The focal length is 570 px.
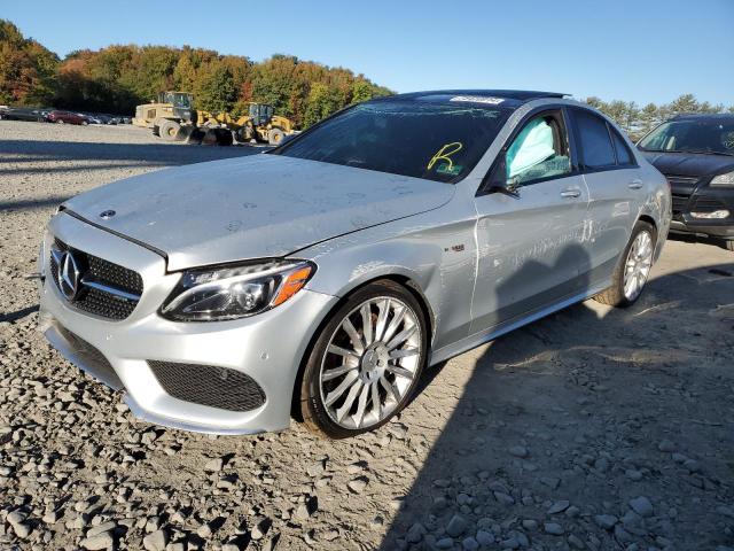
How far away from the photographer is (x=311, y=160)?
11.7 feet

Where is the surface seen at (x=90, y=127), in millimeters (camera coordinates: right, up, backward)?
(-17396, 9256, -35938)

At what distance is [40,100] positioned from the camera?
65.4 m

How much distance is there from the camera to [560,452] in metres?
2.66

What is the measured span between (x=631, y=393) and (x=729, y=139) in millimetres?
6105

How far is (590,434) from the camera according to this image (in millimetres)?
2828

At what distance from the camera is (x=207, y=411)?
7.43ft

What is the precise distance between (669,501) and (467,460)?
0.83 metres

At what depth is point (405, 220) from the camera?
103 inches

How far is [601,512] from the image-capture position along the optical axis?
7.43 ft

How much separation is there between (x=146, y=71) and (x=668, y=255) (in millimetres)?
85115

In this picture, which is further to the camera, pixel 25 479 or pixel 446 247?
pixel 446 247

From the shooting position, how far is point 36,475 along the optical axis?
2270mm

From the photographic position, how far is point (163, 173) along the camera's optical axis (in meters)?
3.25

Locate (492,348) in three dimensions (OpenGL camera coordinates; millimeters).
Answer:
(826, -479, -3762)

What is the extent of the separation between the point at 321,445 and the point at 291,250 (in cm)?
95

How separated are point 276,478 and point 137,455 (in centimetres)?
62

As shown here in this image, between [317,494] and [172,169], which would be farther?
[172,169]

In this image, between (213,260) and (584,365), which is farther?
(584,365)

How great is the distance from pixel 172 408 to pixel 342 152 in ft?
6.35

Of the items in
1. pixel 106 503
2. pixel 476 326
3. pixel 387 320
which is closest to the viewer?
pixel 106 503

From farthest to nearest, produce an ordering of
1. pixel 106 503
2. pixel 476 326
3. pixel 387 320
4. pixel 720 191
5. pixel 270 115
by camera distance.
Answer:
pixel 270 115, pixel 720 191, pixel 476 326, pixel 387 320, pixel 106 503

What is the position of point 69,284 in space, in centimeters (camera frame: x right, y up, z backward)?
(-129, -4, -248)
